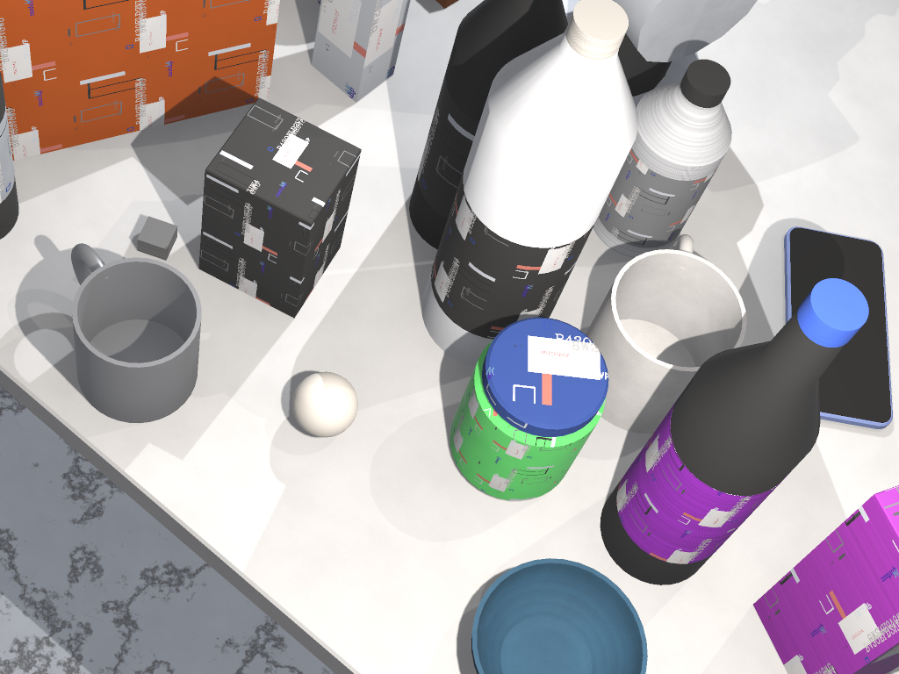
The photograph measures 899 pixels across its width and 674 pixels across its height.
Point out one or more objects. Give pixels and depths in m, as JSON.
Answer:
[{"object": "block", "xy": [157, 238], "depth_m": 0.998}, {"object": "box", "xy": [276, 206], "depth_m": 0.904}]

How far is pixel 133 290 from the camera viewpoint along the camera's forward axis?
0.943 meters

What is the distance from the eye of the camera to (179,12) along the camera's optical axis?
963 mm

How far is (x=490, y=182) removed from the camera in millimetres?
850

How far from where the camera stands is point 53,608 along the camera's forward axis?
1.505 metres

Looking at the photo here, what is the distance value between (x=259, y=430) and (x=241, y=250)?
11.9 cm

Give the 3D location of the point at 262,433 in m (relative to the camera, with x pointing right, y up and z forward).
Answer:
(-0.122, -0.063, 0.957)

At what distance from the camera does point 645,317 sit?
3.429 feet

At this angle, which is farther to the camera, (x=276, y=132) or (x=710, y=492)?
(x=276, y=132)

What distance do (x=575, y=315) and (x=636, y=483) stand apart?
184 millimetres

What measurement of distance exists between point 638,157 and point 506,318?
150 millimetres

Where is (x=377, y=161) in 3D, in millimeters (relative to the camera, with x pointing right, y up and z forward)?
(-54, 130, 1081)

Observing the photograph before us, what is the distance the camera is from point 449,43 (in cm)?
114.8

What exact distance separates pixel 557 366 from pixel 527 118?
6.56 inches

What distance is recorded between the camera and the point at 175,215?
3.366ft

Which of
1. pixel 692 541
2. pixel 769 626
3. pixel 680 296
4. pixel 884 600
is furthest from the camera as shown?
pixel 680 296

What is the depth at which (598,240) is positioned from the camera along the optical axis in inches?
42.60

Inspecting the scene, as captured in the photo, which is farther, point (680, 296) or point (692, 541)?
point (680, 296)
